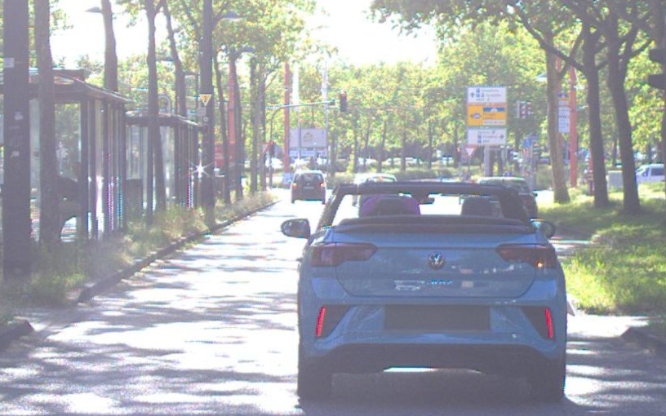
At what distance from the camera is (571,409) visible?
17729 millimetres

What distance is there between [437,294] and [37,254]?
16.8m

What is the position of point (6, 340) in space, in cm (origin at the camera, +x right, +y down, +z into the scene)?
(-260, 105, 2231)

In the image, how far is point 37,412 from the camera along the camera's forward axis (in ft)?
56.8

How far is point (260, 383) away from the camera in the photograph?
19.8 metres

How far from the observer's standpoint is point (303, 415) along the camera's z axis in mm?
17350

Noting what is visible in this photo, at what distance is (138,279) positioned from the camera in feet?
118

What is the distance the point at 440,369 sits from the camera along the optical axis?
17.7 m

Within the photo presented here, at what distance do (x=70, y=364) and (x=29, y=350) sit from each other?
6.39 feet

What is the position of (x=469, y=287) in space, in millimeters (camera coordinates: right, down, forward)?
(847, 489, 17389)

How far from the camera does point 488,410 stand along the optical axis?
17.6 m

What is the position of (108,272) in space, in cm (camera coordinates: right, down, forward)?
(-277, 79, 3454)

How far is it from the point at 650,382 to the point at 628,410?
2770 millimetres

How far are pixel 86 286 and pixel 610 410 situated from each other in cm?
1392

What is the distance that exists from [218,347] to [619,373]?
398cm

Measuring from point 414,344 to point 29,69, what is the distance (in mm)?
17021

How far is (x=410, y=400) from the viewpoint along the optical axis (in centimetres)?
1830

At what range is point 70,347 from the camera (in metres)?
23.5
